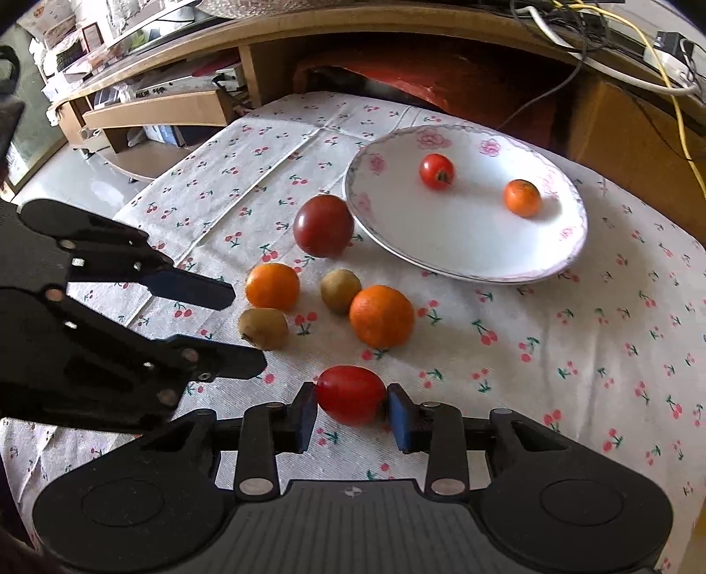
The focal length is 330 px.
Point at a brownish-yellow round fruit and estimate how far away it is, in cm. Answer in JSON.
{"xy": [339, 285], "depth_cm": 19.1}
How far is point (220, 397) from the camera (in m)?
0.177
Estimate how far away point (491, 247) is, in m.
0.213
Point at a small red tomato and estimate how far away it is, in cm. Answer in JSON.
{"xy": [351, 393], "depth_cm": 13.6}
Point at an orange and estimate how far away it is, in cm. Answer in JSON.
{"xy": [381, 313], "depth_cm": 16.9}
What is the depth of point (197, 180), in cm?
29.2
